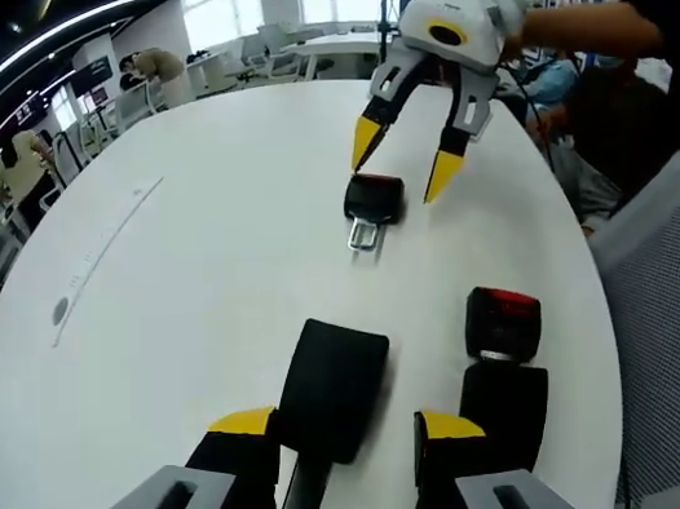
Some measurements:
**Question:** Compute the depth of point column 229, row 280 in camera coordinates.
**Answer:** Approx. 21.5 cm.

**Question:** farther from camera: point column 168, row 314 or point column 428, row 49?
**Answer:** Point column 168, row 314.

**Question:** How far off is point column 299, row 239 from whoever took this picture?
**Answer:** Approx. 23.7 cm.

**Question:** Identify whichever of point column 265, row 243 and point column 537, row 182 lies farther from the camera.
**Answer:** Point column 537, row 182.

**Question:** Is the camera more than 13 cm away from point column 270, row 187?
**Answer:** Yep.

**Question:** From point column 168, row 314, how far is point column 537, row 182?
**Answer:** Approx. 43.9 cm.

